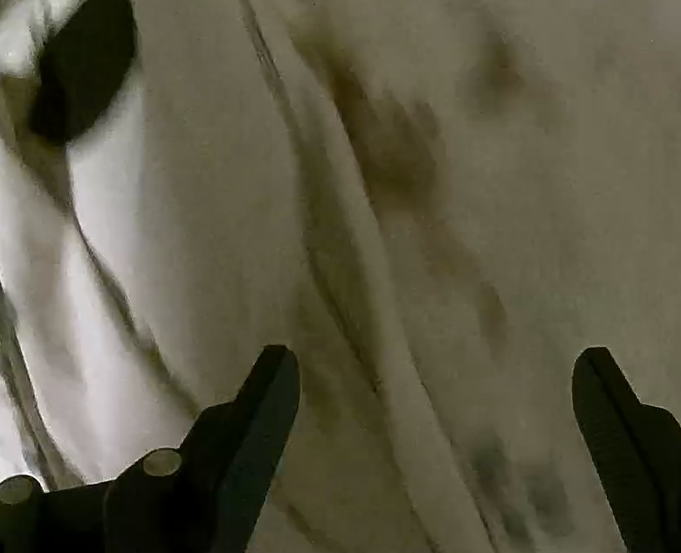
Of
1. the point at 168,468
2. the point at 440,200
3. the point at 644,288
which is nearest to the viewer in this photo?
the point at 168,468

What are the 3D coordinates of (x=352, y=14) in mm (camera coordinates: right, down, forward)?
(2, -92, 176)

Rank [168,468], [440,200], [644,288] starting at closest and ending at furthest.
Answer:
[168,468]
[644,288]
[440,200]

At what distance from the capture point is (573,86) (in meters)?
0.139

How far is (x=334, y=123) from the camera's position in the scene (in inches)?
7.19

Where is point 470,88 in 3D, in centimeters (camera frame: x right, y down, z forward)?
(3.9, -5.8, 15.6)

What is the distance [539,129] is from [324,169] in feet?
0.245

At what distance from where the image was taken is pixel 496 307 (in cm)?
16.1

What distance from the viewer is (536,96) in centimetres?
14.5

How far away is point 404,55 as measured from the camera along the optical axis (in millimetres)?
167

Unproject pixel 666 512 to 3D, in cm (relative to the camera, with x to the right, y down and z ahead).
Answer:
(5.3, 4.3, 7.4)

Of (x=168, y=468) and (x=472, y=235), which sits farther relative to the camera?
(x=472, y=235)

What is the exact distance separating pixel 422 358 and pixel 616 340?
2.49 inches

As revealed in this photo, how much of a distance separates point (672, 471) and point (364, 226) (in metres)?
0.125

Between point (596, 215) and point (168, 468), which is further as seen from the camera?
point (596, 215)

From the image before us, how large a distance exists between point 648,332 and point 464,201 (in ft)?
0.226

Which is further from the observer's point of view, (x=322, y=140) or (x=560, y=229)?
(x=322, y=140)

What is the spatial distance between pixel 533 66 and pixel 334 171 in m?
0.075

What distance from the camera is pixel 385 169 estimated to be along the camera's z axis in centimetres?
17.5

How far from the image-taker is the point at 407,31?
6.50 inches

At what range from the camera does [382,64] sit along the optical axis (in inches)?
6.75

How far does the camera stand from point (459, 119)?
160 millimetres
